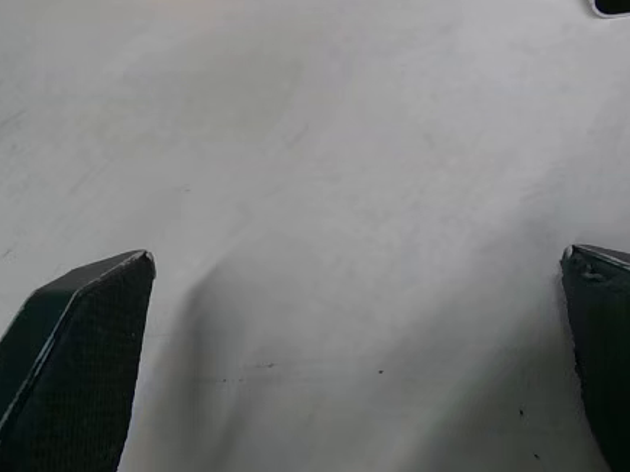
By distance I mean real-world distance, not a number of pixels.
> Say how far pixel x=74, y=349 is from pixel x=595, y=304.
2.8 inches
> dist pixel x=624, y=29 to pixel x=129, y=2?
6.9 inches
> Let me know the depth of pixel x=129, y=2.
8.7 inches
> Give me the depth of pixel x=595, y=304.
3.3 inches
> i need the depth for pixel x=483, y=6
6.6 inches
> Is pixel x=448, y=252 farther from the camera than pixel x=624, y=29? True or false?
false
